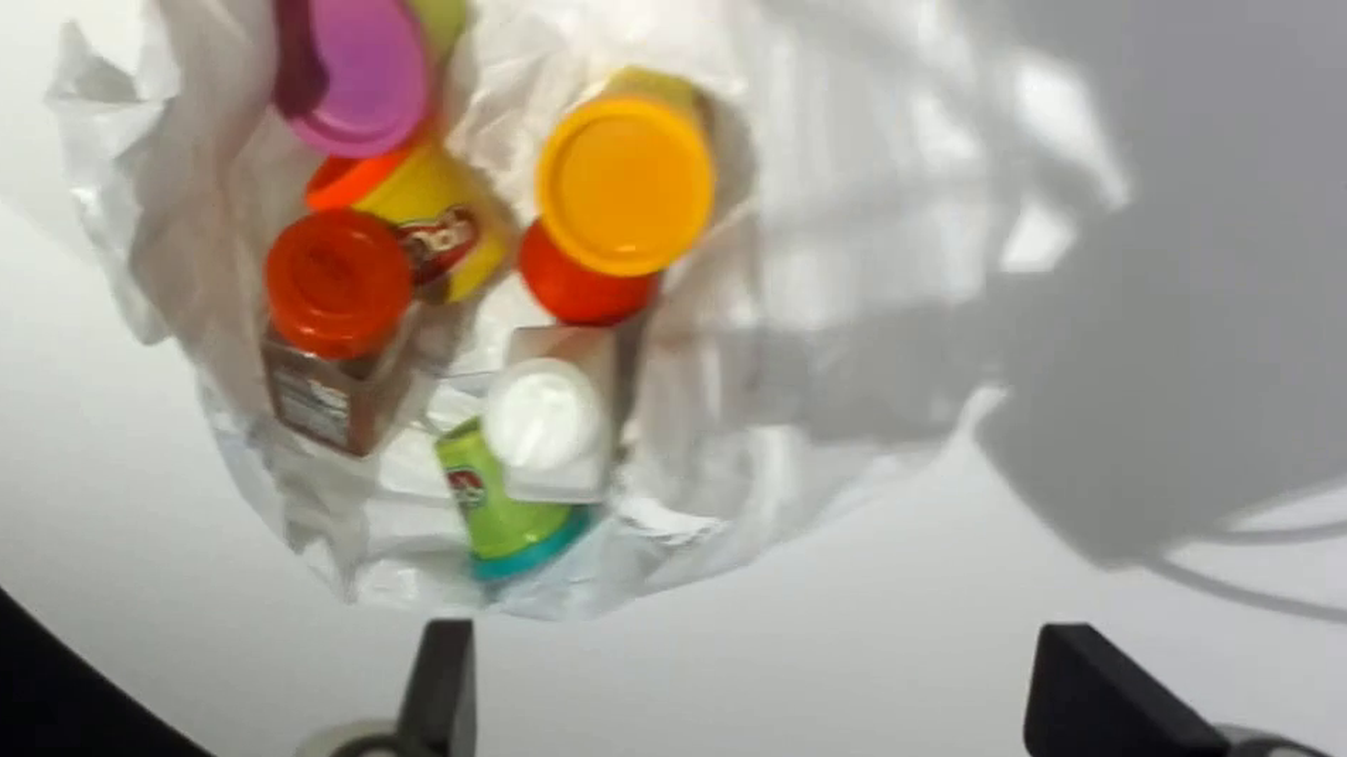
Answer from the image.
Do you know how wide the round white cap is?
~1.5 inches

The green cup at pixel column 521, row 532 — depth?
~15.1 inches

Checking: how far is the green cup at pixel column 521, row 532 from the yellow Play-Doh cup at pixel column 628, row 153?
~5.8 inches

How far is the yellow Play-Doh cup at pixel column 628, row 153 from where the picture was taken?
~11.4 inches

